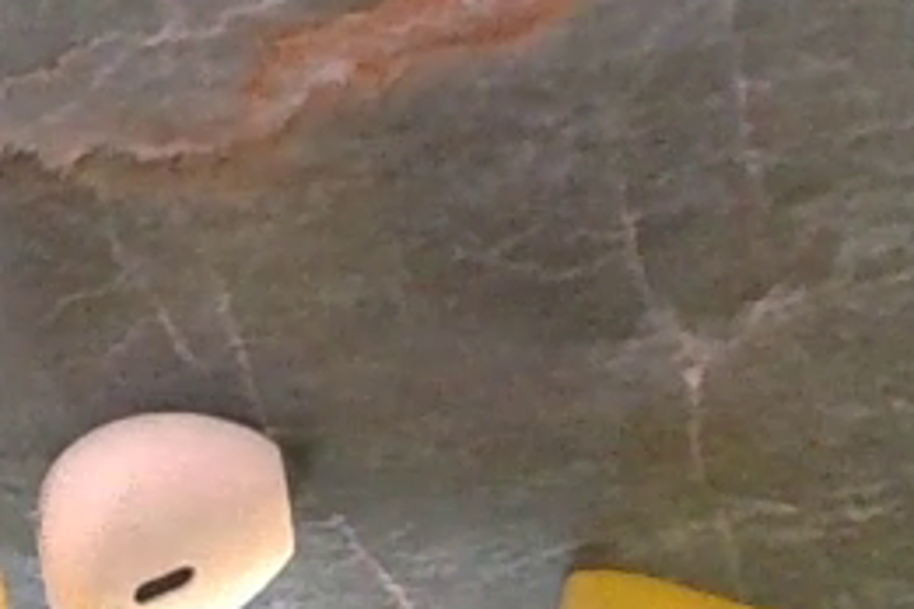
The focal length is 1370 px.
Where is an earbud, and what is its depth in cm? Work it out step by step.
Location: (169, 530)
Opposite edges: (49, 605), (290, 557)
Apparent size = √((290 − 49)² + (605 − 557)²) = 246 px
Real size ≈ 1.7 cm
Depth = focal length × real size ÷ apparent size = 1370 × 1.7 ÷ 246 = 9.5 cm
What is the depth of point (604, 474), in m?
0.09
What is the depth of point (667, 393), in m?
0.08
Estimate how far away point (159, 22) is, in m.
0.08
